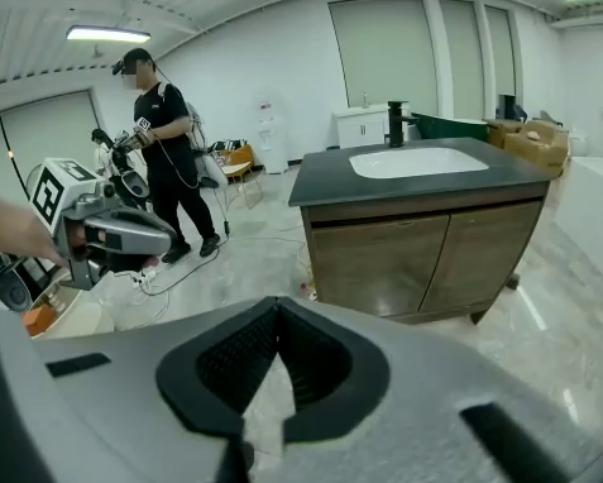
| estimated 3D distance, point (357, 181) to point (247, 110) | 3.24m |
| 3D dist point (419, 108) to point (291, 215) | 2.88m |
| greater camera distance (point (310, 190), point (280, 286)) | Point (280, 286) |
| distance from camera to point (255, 101) | 2.61m |
| closer to viewer point (419, 108) vs point (291, 215) | Point (291, 215) |
| point (357, 181) distance from lens | 0.50m |
| range to point (247, 110) | 2.72m |
